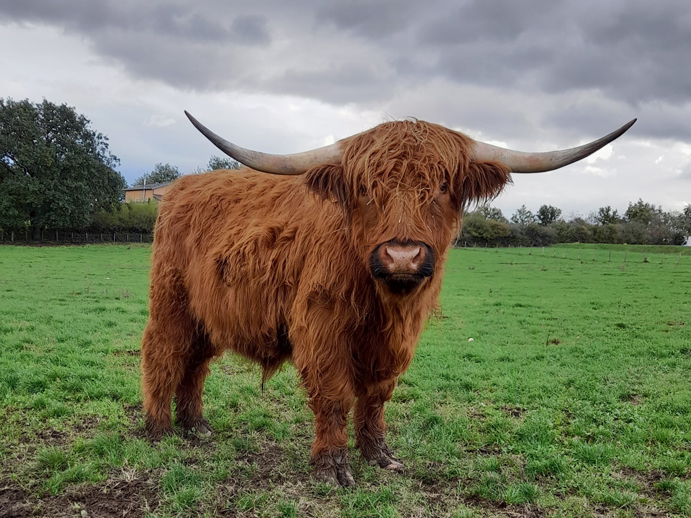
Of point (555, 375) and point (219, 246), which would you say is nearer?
point (219, 246)

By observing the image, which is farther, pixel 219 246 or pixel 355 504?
pixel 219 246

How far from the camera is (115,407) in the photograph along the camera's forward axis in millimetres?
4480

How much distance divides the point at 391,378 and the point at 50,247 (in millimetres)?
36448

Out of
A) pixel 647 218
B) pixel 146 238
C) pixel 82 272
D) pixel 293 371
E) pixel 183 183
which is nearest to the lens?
pixel 183 183

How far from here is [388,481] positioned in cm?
322

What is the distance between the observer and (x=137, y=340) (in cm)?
744

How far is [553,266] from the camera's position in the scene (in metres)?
25.4

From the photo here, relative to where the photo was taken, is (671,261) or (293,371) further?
(671,261)

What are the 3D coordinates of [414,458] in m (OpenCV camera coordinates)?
(0.51, 1.47, 3.59)

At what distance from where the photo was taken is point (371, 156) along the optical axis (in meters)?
2.65

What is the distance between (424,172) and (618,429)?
10.3ft

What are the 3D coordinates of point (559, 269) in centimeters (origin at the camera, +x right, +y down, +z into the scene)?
(1040, 51, 2372)

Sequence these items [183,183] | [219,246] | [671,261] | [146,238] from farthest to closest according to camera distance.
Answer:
[146,238] → [671,261] → [183,183] → [219,246]

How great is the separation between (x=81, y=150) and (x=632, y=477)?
132ft

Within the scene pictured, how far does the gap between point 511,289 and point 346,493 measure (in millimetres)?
14272

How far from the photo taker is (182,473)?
3219mm

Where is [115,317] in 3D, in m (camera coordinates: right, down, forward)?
(-4.34, 1.10, 9.18)

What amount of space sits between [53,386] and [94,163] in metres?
36.4

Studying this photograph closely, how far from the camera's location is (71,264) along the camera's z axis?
21.1 metres

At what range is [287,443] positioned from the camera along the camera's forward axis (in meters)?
3.85

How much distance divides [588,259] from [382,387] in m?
30.5

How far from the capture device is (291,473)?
131 inches
